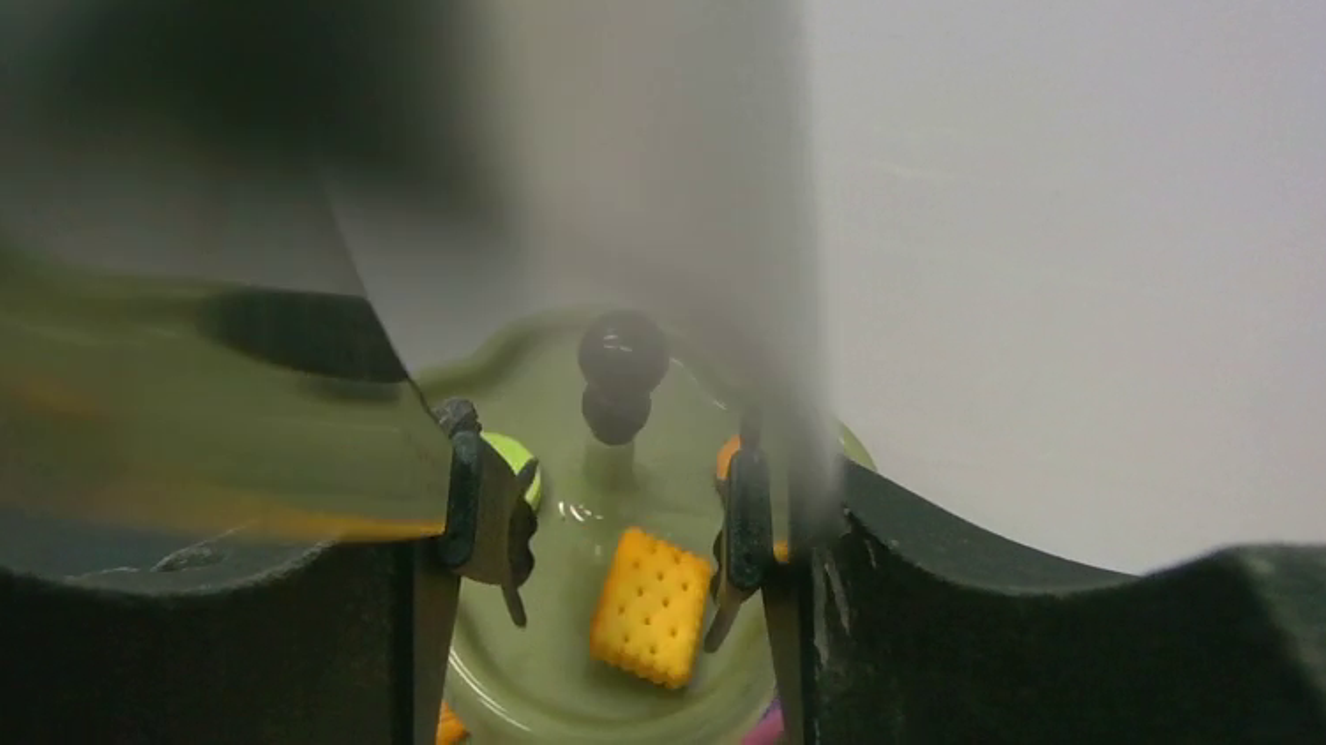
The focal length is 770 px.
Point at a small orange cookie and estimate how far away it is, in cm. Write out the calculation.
Pixel: (652, 602)
Endpoints: (603, 592), (702, 623)
Apparent size = √((702 - 603)² + (623 - 592)²) = 104 px
Real size ≈ 3.2 cm
Distance from the camera = focal length × real size / apparent size = 770 × 3.2 / 104 = 23.7 cm
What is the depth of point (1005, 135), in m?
0.375
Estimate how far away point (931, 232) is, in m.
0.414
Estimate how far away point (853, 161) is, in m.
0.407
